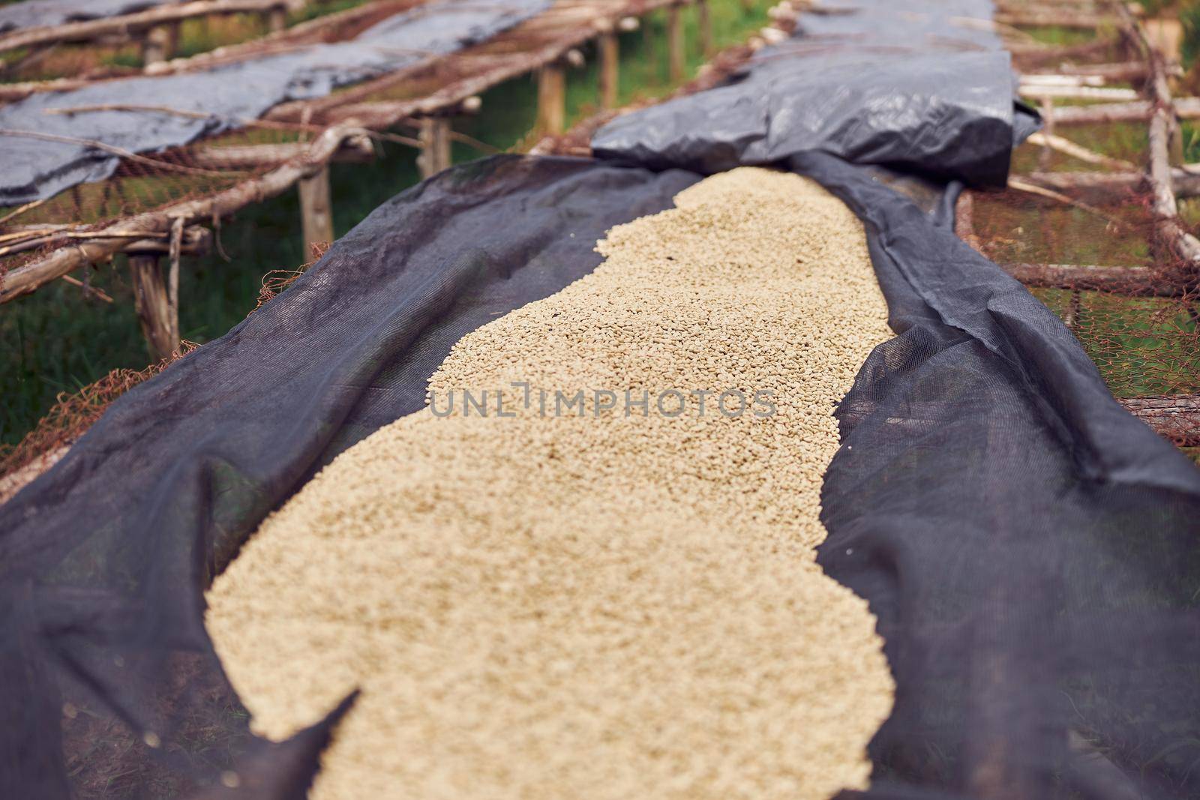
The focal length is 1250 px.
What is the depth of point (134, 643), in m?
2.53
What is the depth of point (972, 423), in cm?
288.8
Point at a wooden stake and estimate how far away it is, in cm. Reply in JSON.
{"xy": [154, 305], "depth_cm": 376.9}
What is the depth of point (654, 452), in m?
2.90
